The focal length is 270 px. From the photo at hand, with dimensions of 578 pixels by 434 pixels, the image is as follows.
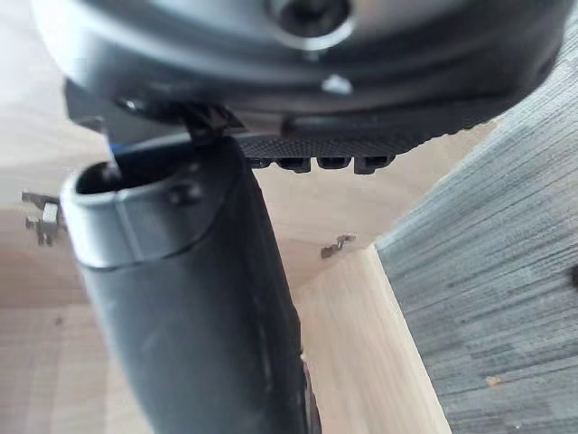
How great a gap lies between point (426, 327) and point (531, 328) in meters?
0.219

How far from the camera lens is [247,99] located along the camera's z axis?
5.2cm

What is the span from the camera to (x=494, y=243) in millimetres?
603

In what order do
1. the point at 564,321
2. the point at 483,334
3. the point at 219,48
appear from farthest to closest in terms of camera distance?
the point at 483,334 → the point at 564,321 → the point at 219,48

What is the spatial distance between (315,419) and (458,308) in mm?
702

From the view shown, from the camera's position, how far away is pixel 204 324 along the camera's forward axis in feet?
0.164

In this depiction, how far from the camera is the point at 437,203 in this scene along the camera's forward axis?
71.6 centimetres

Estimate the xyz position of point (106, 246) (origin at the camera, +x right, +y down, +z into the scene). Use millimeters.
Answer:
(-32, 4, 46)

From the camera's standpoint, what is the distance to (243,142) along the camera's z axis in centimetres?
7.0

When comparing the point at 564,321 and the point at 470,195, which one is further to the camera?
the point at 470,195

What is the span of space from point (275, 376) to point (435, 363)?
2.547ft

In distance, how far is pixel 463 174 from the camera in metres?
0.671

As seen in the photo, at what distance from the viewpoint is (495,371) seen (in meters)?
0.575

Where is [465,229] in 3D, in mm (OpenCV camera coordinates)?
(409, 16, 654)

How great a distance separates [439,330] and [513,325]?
15.9cm

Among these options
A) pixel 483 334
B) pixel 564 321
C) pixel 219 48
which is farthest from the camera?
pixel 483 334

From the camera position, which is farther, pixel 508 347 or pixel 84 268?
pixel 508 347

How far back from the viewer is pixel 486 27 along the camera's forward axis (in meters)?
0.041

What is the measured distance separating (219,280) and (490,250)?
717mm

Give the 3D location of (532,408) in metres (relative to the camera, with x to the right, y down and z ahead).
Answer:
(0.461, 0.360, 0.517)

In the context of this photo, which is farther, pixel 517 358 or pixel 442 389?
pixel 442 389

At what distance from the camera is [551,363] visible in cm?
50.4

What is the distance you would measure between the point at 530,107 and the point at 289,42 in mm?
766
